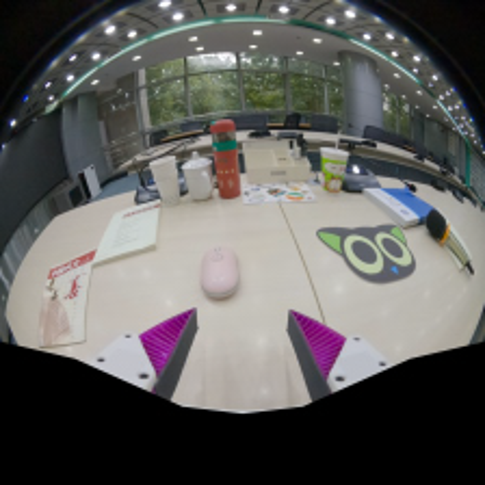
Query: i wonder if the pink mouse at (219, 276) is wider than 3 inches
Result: no
